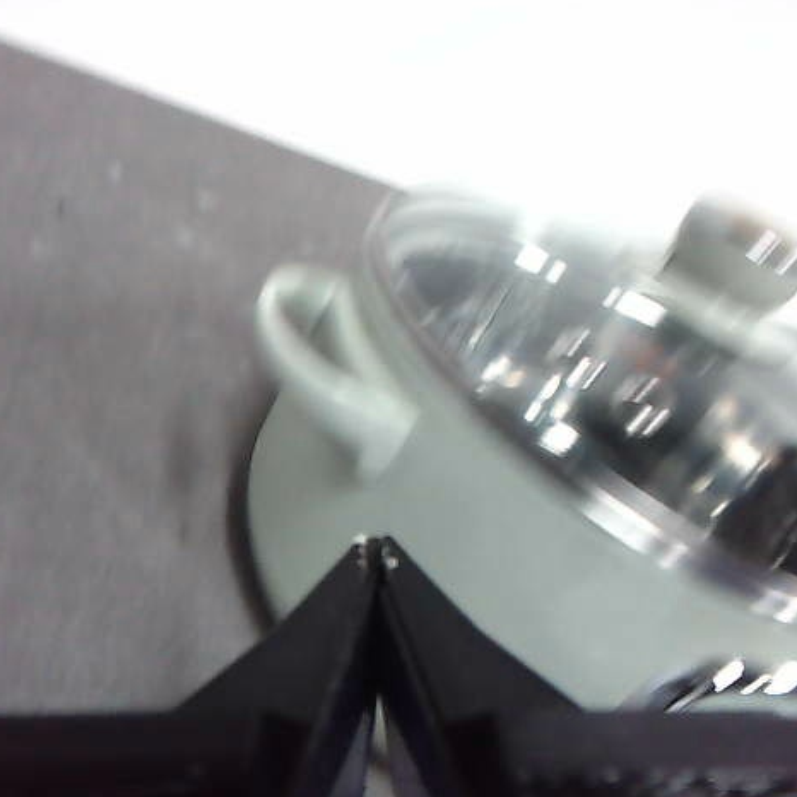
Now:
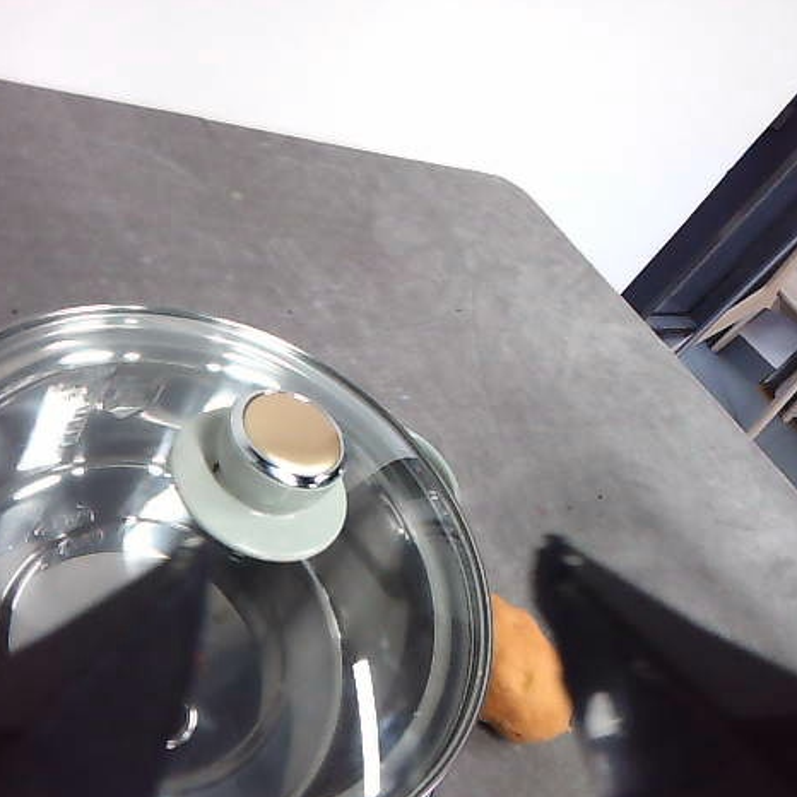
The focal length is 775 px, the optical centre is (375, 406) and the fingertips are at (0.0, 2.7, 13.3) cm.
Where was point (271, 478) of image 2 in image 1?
[740, 252]
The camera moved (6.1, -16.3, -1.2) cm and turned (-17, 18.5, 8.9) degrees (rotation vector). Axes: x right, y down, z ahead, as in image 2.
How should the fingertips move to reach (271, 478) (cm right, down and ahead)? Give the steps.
In image 1: (740, 252)
Lens distortion: small
Corrected for the turn = (740, 252) rotated by (17, -18.5, -8.9) degrees = (444, -23)
Parallax in y = -23 - 478 = -501 px
Pixels from centre = -23 - 406 = -429 px
Depth = (focal length * move down - pixels from centre * move ahead) / parallax = (775 * (-16.3) - (-429) * (-1.2)) / (-501) = (-12632.5 - 514.8) / (-501) = -13147.3 / (-501) = 26.2 cm
Right of the camera = (x - centre x) * depth / focal length = (271 - 375) * 26.2 / 775 = -3.5 cm
Down from the camera = (y - centre y) * depth / focal length = (478 - 406) * 26.2 / 775 = 2.4 cm
Offset = (right, down, depth) - fingertips = (-3.5, 2.4, 26.2) - (0.0, 2.7, 13.3) = (-3.5, -0.3, 12.9) cm
Would closing now pinch that exact spot? no
